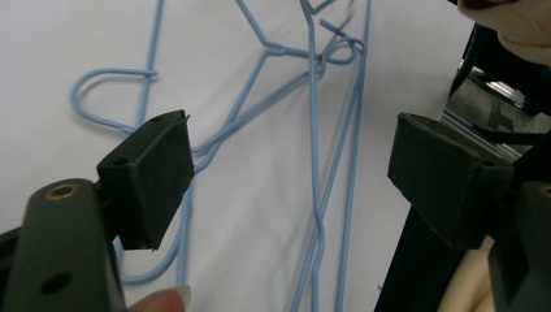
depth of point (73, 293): 4.6 cm
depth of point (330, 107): 26.0 cm
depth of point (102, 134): 19.8 cm
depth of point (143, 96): 21.8 cm
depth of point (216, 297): 17.1 cm
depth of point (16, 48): 21.1 cm
